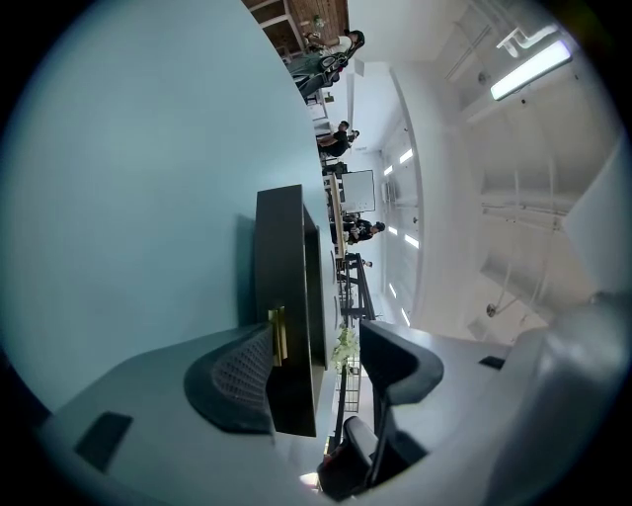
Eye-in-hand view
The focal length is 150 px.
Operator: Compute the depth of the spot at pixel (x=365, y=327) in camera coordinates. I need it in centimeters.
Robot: About 8.4 centimeters
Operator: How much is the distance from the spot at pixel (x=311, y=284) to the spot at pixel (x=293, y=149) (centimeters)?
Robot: About 29.0 centimeters
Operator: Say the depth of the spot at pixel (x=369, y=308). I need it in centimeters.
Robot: About 117.2 centimeters
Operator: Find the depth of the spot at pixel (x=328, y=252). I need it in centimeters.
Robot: About 29.4 centimeters
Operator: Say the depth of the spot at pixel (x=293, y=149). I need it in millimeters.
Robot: About 293 millimeters
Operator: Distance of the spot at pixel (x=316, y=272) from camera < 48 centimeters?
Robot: Yes
